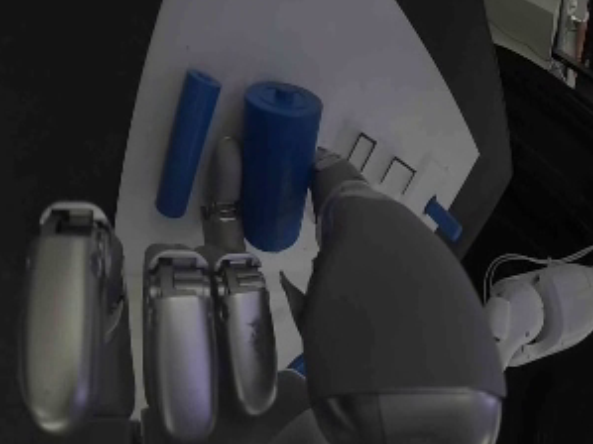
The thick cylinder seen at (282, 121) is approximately 31 mm in width.
